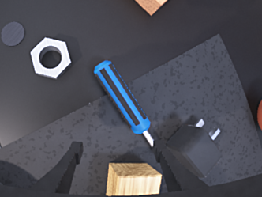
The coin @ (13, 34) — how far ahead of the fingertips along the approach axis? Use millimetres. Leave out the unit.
64
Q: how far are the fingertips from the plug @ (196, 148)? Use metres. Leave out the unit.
0.081
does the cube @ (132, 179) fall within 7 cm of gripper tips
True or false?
true
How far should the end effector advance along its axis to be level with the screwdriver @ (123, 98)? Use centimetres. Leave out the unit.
5.3
